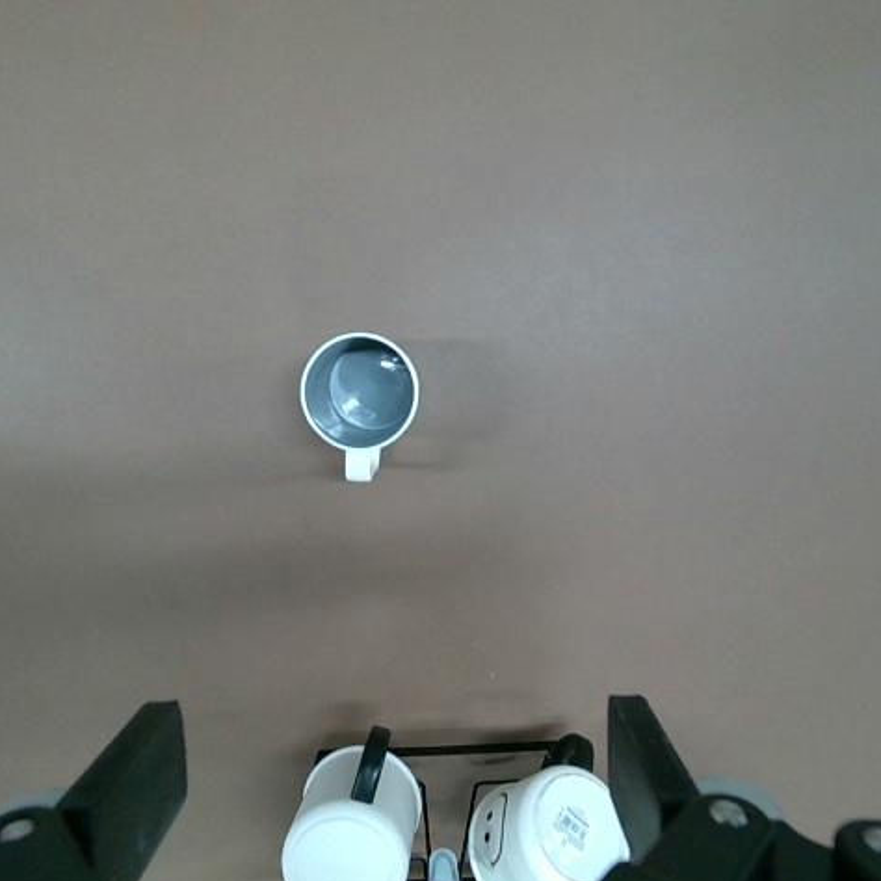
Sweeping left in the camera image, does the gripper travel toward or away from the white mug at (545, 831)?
away from
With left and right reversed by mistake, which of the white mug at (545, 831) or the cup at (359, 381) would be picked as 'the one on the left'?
the white mug
